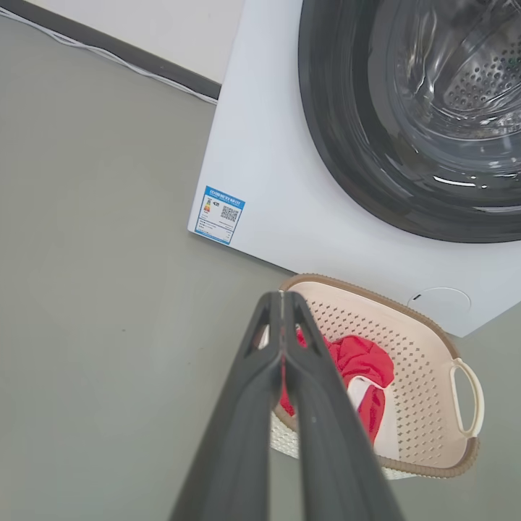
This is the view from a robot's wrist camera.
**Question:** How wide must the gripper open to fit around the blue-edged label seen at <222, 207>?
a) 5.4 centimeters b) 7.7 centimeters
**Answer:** b) 7.7 centimeters

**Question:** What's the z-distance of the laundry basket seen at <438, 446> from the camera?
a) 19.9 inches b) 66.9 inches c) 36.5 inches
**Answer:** a) 19.9 inches

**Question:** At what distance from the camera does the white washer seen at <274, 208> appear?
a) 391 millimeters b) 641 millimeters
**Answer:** b) 641 millimeters

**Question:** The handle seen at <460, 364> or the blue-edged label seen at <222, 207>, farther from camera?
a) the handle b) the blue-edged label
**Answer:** b) the blue-edged label

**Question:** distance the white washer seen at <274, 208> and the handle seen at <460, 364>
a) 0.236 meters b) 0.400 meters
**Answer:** b) 0.400 meters

